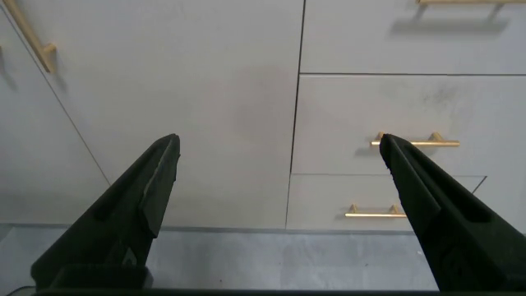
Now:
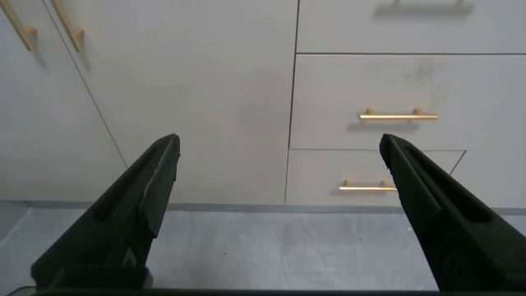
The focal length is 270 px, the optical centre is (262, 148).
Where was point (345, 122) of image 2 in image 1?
[354, 147]
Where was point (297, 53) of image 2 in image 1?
[300, 72]
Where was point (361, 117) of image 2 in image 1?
[372, 143]
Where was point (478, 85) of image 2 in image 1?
[506, 109]
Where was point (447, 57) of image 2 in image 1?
[473, 79]
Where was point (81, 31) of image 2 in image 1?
[53, 49]
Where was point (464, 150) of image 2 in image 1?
[484, 176]
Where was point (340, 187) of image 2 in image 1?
[346, 213]
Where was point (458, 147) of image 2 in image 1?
[478, 173]
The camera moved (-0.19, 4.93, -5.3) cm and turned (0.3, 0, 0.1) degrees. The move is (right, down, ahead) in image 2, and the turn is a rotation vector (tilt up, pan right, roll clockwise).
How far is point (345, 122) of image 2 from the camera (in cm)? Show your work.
Same point in image 1: (354, 147)
Lens distortion: small
Corrected for the turn = (354, 147) rotated by (-0.3, 0, -0.1) degrees = (354, 148)
Parallax in y = 148 - 122 = 26 px
Pixels from centre = 148 - 148 = 0 px
Depth = (focal length * move down - pixels from centre * move ahead) / parallax = (270 * 4.93 - 0 * (-5.3)) / 26 = (1331.1 - 0) / 26 = 1331.1 / 26 = 51.2 cm
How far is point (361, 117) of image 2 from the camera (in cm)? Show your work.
Same point in image 1: (372, 143)
Lens distortion: small
Corrected for the turn = (372, 143) rotated by (-0.3, 0, -0.1) degrees = (372, 144)
Parallax in y = 144 - 117 = 27 px
Pixels from centre = 144 - 148 = -4 px
Depth = (focal length * move down - pixels from centre * move ahead) / parallax = (270 * 4.93 - (-4) * (-5.3)) / 27 = (1331.1 - 21.2) / 27 = 1309.9 / 27 = 48.5 cm
